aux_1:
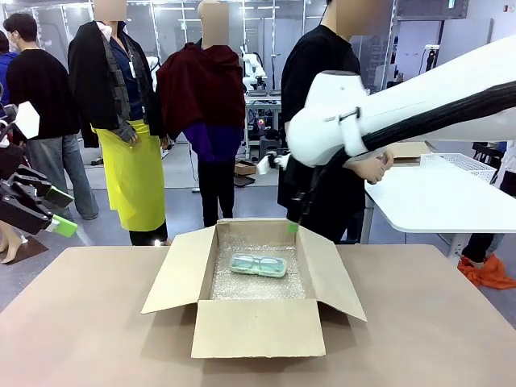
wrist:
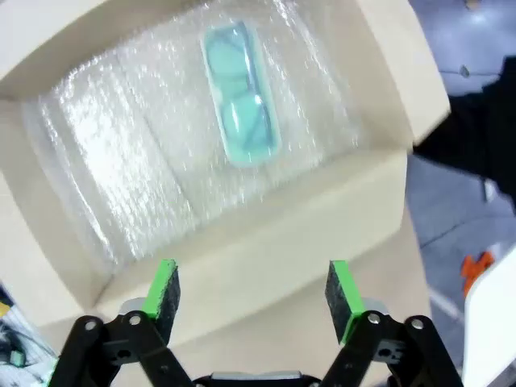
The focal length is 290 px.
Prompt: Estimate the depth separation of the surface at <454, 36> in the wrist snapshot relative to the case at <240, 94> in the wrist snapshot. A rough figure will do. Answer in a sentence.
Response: How much farther the surface at <454, 36> in the wrist snapshot is than the case at <240, 94> in the wrist snapshot from the camera: 90 centimeters.

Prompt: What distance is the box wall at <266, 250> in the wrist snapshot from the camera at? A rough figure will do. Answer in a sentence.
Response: The box wall at <266, 250> in the wrist snapshot sits 26 centimeters from the camera.

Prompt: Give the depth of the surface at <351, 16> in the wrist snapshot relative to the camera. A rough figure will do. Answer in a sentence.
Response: Judging by eye, the surface at <351, 16> in the wrist snapshot is 23 centimeters from the camera.

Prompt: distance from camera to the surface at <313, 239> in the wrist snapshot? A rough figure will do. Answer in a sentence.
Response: The camera is separated from the surface at <313, 239> in the wrist snapshot by 27 centimeters.

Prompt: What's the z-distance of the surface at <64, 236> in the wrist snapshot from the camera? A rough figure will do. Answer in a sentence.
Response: The z-distance from the camera to the surface at <64, 236> in the wrist snapshot is 26 centimeters.

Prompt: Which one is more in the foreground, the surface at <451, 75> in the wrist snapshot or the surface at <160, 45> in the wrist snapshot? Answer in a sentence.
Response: Between the surface at <451, 75> in the wrist snapshot and the surface at <160, 45> in the wrist snapshot, the one that comes first in depth is the surface at <160, 45> in the wrist snapshot.

